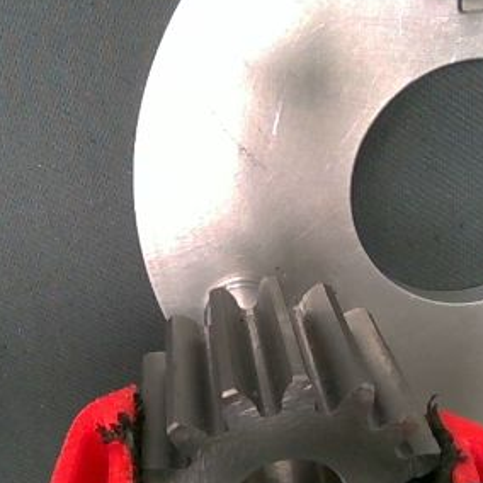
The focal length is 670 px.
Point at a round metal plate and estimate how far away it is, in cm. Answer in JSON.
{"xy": [308, 19], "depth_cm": 12.6}
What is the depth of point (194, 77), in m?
0.129
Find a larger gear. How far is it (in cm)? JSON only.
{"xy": [289, 436], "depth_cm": 8.2}
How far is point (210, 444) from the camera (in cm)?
8.2
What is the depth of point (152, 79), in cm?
12.9
